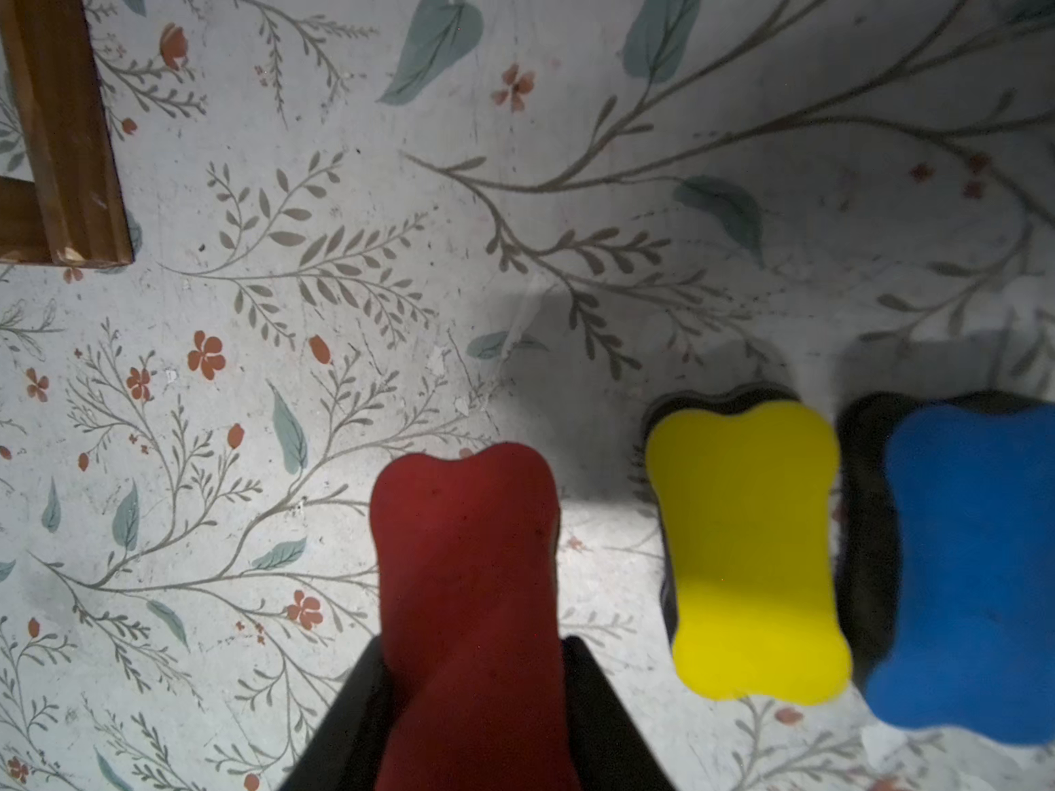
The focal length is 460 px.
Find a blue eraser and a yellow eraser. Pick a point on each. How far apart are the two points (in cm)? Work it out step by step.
Blue eraser: at (998, 485), depth ≈ 9.2 cm
Yellow eraser: at (740, 473), depth ≈ 10.6 cm
Offset in the image plane ≈ 4.4 cm
Depth offset = 10.6 - 9.2 = 1.4 cm
Straight-line distance = √(offset in the image plane² + depth offset²) = √(4.4² + 1.4²) = 4.6 cm
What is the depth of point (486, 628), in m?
0.080
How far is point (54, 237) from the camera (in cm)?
15.2
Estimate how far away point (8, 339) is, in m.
0.196
